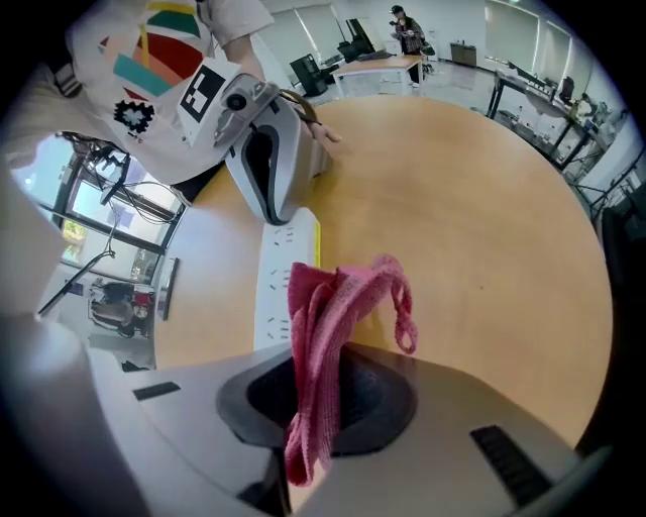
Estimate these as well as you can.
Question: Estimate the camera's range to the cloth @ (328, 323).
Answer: about 86mm

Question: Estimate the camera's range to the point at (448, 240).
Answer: about 122mm

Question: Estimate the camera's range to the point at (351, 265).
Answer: about 146mm

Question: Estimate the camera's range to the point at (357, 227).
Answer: about 157mm

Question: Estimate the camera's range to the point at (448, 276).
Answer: about 113mm

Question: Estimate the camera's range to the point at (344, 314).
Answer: about 85mm

